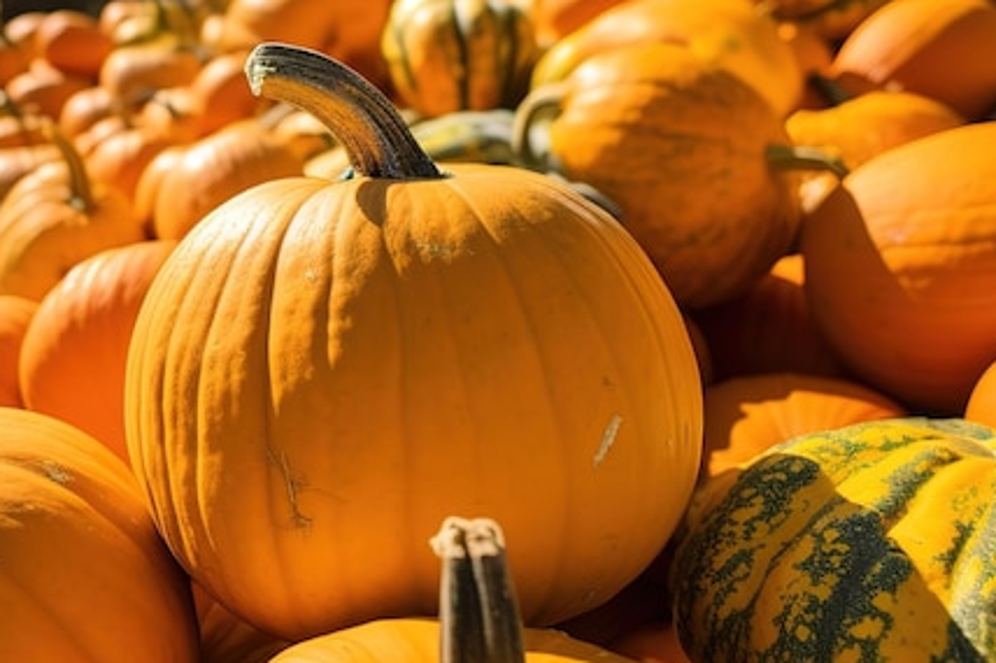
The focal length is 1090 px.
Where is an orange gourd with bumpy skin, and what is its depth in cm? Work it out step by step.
Pixel: (676, 161)
Opposite edges: (568, 77), (785, 250)
Size in the image = √((785 − 568)² + (250 − 77)²) = 278 px
True size ≈ 17.3 cm
Depth = focal length × true size ÷ size in the image = 1090 × 17.3 ÷ 278 = 67.8 cm
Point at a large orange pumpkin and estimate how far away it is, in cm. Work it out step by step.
Pixel: (406, 378)
Opposite edges: (131, 350), (699, 410)
Size in the image = √((699 − 131)² + (410 − 350)²) = 571 px
True size ≈ 23.7 cm
Depth = focal length × true size ÷ size in the image = 1090 × 23.7 ÷ 571 = 45.2 cm
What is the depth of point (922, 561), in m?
0.434
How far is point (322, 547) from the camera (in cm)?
44.4
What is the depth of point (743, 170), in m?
0.674
